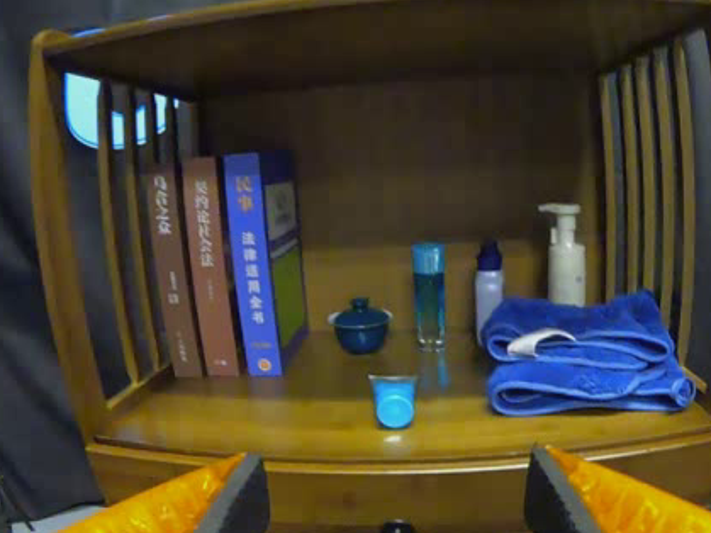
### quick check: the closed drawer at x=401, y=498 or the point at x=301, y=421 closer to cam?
I'd say the closed drawer at x=401, y=498.

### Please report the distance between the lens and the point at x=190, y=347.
Somewhere near 586 mm.

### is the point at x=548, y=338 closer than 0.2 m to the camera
no

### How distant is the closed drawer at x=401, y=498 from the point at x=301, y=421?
approx 127 mm

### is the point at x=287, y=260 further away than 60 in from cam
no

